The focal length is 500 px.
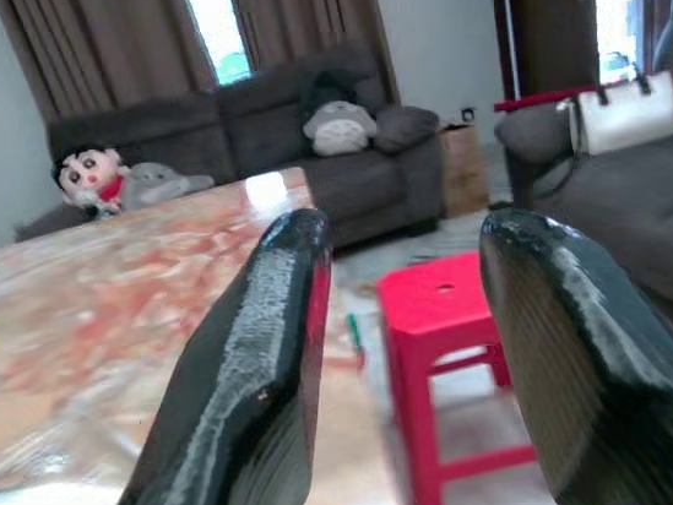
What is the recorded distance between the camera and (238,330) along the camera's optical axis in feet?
0.203

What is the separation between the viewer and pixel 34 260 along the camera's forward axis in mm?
840

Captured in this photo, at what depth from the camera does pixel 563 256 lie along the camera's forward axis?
70mm

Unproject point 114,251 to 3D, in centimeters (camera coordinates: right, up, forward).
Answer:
(-34.5, 0.2, 76.4)

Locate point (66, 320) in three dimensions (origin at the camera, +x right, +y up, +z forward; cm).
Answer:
(-30.7, -7.7, 56.3)

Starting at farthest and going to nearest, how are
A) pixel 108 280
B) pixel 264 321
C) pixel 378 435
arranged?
pixel 108 280 > pixel 378 435 > pixel 264 321

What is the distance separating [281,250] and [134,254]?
2.363 ft

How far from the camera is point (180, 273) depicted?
61.2cm

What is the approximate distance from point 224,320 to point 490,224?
5.2 centimetres

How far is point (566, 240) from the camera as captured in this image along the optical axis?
0.243 feet

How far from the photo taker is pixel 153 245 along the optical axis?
74.7cm

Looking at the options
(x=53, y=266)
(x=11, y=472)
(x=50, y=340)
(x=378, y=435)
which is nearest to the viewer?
(x=378, y=435)

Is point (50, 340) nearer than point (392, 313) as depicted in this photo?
Yes

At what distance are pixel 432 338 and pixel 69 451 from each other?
641mm

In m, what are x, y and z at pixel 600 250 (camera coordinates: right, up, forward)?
(0.039, 0.000, 0.073)

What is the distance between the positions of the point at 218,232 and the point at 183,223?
125 millimetres

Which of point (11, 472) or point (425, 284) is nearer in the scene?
point (11, 472)

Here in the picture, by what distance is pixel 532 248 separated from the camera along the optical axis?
0.074 metres

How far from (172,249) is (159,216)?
0.723 feet

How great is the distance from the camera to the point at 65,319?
22.35 inches

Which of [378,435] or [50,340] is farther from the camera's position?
[50,340]

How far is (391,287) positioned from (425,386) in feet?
0.721

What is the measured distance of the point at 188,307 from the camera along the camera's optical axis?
51.8cm
